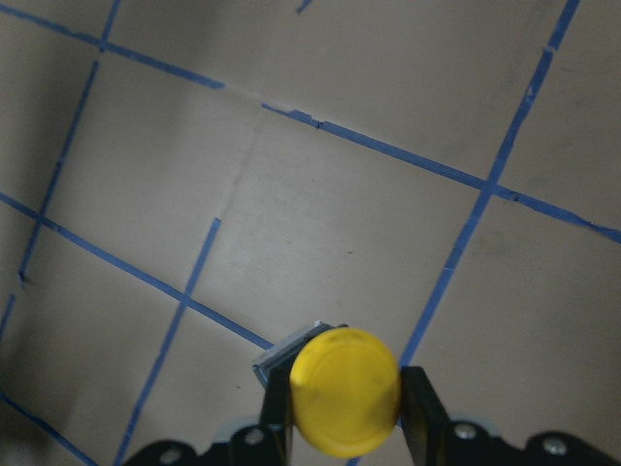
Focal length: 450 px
If you measured from the camera, would the point at 123,319 or the point at 580,38 be closer?
Answer:
The point at 580,38.
How far does the camera sit from the point at 158,99?
Answer:
0.53m.
Depth to the point at 215,229, please.
Answer:
0.50m.
The point at 226,381 is less than 0.4m from camera, true?
Answer:
No.
